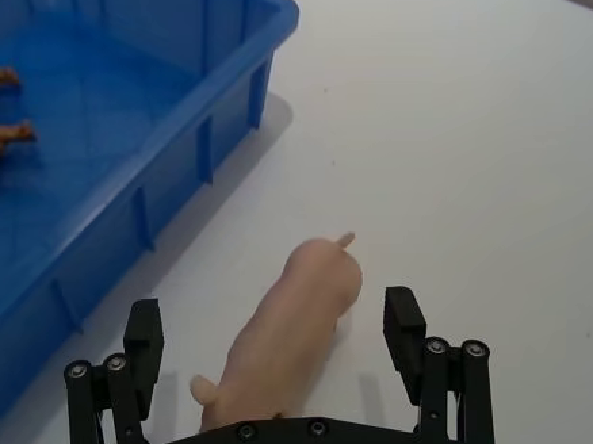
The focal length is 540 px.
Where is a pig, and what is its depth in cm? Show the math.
Location: (293, 326)
Endpoints: (254, 313), (322, 367)
Size in the image = √((322 - 254)² + (367 - 313)²) = 87 px
Real size ≈ 3.1 cm
Distance from the camera = focal length × real size / size in the image = 540 × 3.1 / 87 = 19.2 cm
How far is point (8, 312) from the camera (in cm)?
15.0
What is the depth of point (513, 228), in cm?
27.6
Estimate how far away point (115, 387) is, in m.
0.140
